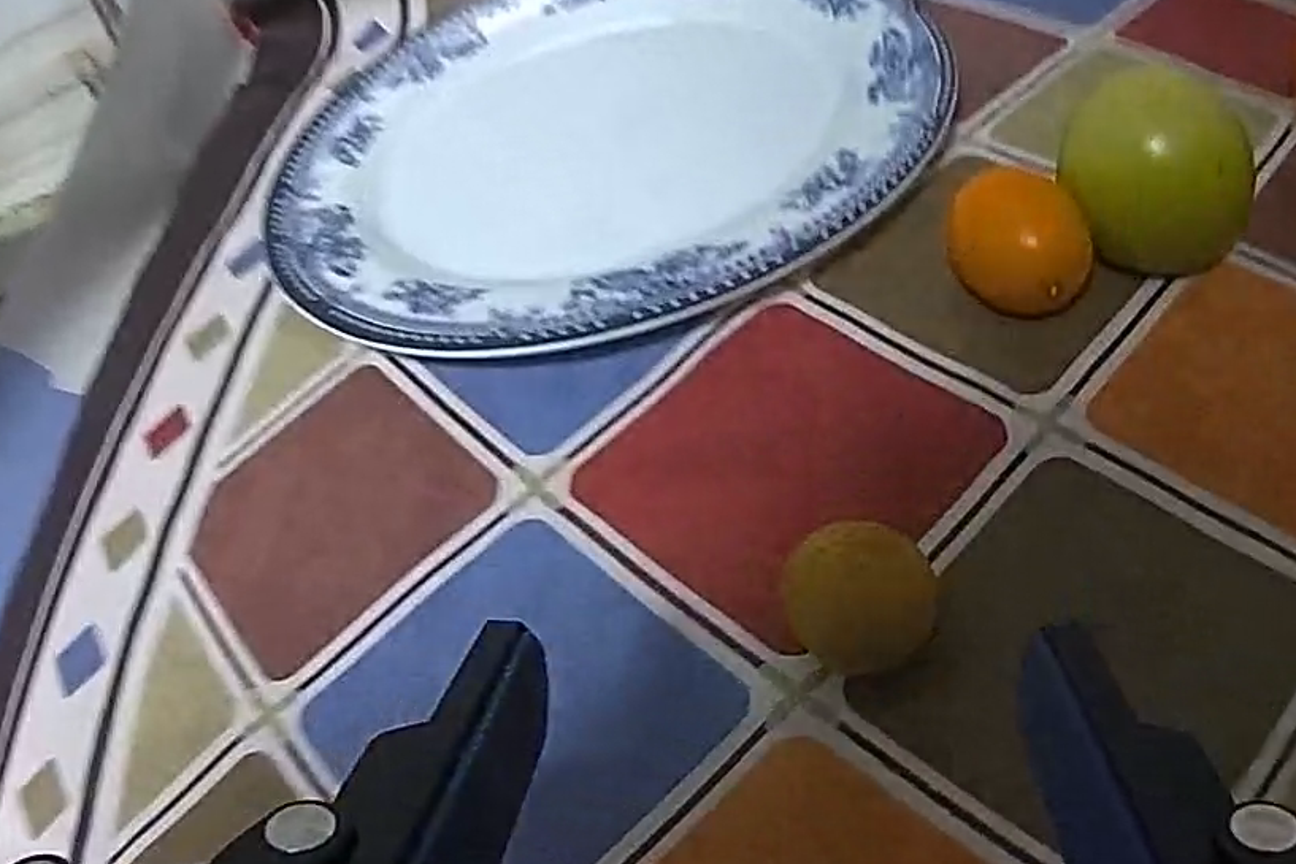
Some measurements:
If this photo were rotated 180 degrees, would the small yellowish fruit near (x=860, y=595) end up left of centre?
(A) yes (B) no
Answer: A
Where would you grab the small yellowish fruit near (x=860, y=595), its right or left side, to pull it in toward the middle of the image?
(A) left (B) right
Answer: A
